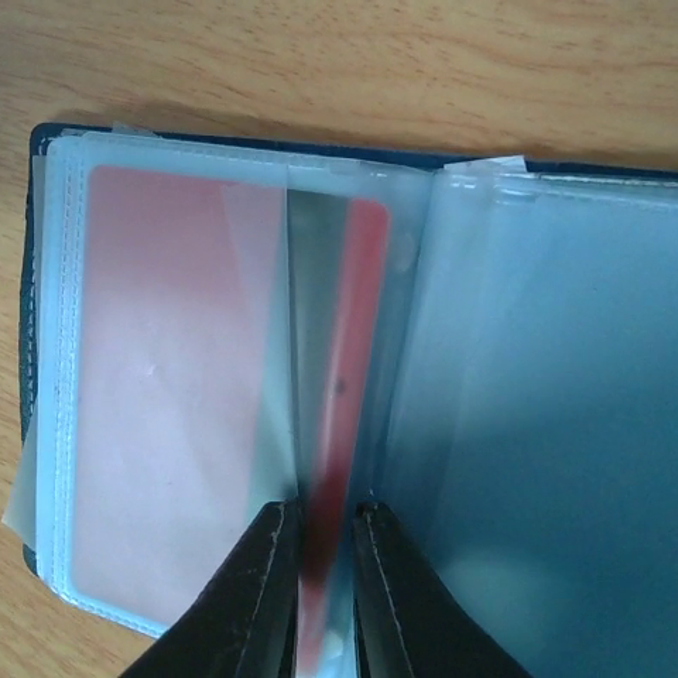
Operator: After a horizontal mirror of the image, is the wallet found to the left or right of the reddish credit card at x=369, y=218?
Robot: left
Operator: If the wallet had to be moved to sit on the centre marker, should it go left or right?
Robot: left
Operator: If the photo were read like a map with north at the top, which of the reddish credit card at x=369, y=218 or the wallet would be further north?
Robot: the reddish credit card
